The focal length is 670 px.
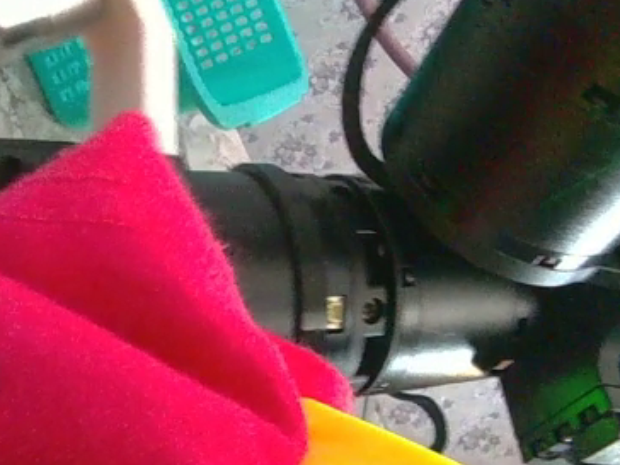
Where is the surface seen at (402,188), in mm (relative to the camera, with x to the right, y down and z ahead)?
(19, -9, 141)

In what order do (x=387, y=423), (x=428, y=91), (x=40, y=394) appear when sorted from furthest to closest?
(x=387, y=423) → (x=428, y=91) → (x=40, y=394)

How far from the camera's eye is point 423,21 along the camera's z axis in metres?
0.658

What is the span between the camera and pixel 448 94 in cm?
12.6

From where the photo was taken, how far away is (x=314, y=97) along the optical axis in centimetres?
70.2

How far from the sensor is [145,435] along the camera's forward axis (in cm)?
6.3

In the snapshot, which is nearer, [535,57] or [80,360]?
[80,360]

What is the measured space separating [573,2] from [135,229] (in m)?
0.076

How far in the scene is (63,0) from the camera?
0.394ft

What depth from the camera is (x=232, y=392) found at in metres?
0.074

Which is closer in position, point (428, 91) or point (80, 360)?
point (80, 360)

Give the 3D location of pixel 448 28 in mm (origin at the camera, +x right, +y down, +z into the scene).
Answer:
(27, -39, 128)

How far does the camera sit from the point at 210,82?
0.549 meters

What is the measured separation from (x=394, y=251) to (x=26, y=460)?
0.325 ft

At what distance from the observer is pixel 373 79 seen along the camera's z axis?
68.5 centimetres

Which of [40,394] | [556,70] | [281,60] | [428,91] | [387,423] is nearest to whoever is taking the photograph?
[40,394]

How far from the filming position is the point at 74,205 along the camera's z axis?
7.4cm

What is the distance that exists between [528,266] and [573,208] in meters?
0.017

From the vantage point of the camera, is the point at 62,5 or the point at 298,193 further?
the point at 298,193

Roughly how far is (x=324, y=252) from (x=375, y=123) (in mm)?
575

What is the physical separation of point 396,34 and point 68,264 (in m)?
0.636

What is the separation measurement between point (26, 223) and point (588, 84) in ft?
0.284

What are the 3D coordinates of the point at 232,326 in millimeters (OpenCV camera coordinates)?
(-9, 10, 75)
